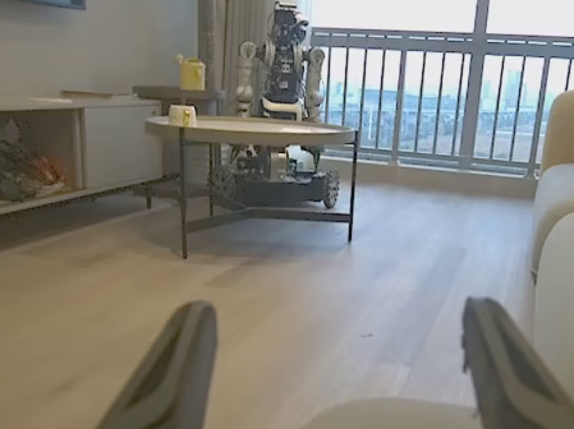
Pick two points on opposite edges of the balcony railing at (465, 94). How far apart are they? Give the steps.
Physical size ≈ 85.1 cm
Edge pixels: (462, 168), (468, 34)
Size in pixels = √((468 - 462)² + (168 - 34)²) = 134 px
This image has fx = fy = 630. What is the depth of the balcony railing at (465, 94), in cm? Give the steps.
Depth = focal length · physical size / size in pixels = 630 · 85.1 / 134 = 400.1 cm
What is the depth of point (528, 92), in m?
3.94
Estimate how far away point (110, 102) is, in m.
2.57
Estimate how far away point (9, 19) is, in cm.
247.2
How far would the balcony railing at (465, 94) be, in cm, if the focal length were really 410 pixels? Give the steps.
Depth = focal length · physical size / size in pixels = 410 · 85.1 / 134 = 260.4 cm
